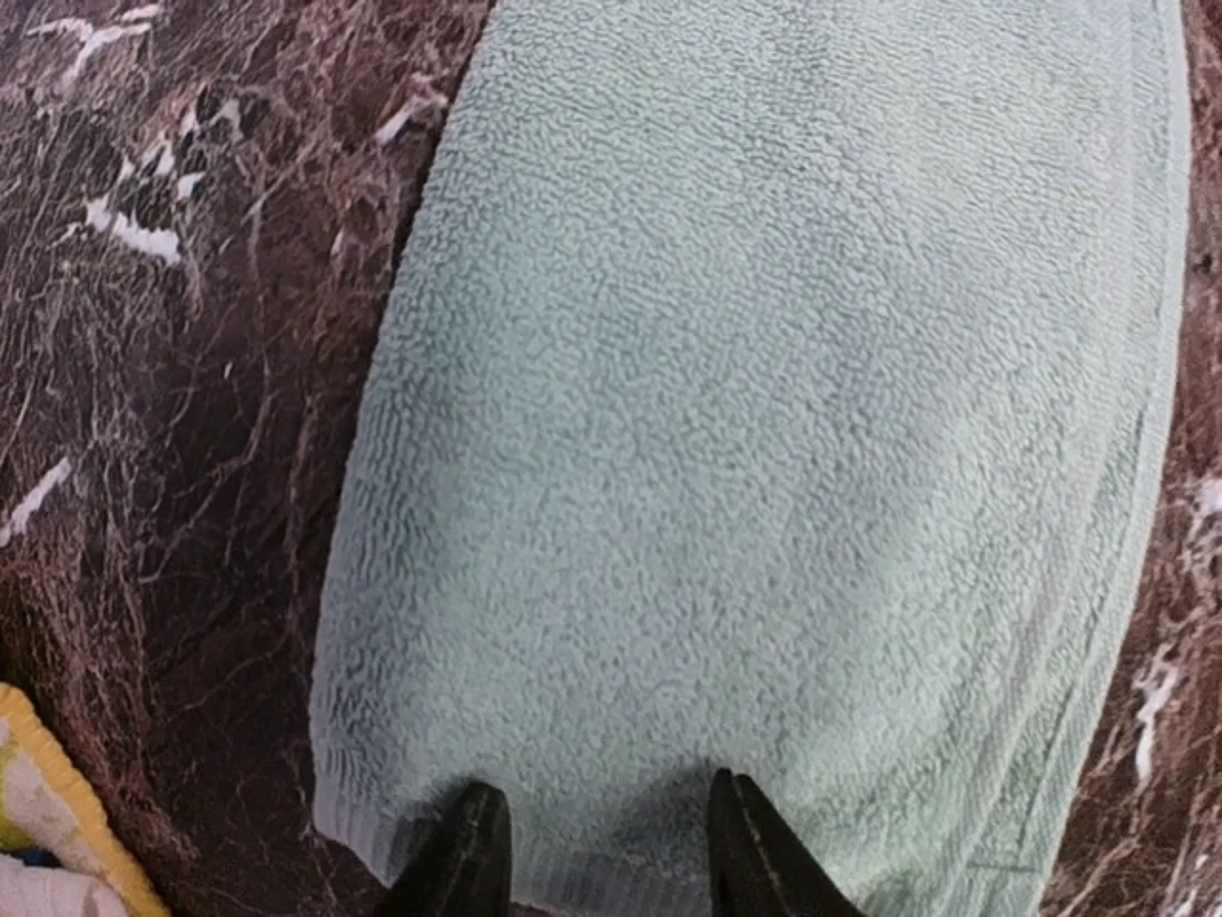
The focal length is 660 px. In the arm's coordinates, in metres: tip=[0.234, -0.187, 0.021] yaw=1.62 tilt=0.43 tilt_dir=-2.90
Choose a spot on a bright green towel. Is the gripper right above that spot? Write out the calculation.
Bright green towel: pixel (760, 440)
Where the gripper would land: (614, 786)
Offset right in the picture ≈ 0.023 m
Offset up in the picture ≈ 0.057 m
Picture right, in the arm's axes = (cos(yaw), sin(yaw)) = (cos(1.62), sin(1.62)) = (-0.049, 0.999)
Picture up, in the arm's axes = (-sin(yaw), cos(yaw)) = (-0.999, -0.049)
Move = offset right × picture right + offset up × picture up = 0.023 × (-0.049, 0.999) + 0.057 × (-0.999, -0.049) = (-0.058, 0.020) m
Target = tip + move = (0.234, -0.187) + (-0.058, 0.020) = (0.176, -0.167) m
Distance to move = √((-0.058)² + 0.020²) = 0.061 m
Lined up (within 0.02 m)? 0.061 ≥ 0.02, so no
